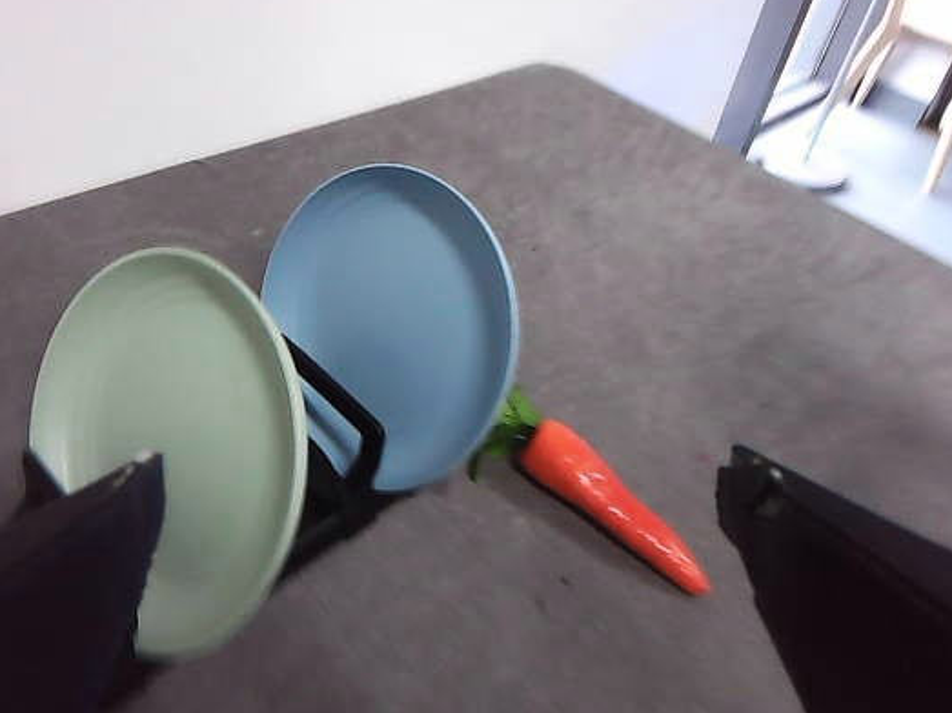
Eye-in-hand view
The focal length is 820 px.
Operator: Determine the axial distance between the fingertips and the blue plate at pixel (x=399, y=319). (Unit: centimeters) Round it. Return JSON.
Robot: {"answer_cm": 38}
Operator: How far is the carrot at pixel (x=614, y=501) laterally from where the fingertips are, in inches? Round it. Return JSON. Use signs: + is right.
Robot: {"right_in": 4}
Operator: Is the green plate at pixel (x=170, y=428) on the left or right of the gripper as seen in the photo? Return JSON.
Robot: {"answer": "left"}
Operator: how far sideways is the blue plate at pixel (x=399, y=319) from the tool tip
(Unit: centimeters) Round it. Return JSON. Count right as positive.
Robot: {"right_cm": -3}
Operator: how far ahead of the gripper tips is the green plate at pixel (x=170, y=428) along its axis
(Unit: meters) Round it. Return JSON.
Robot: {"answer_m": 0.29}
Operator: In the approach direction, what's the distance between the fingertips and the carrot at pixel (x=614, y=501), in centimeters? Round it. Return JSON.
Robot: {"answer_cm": 35}
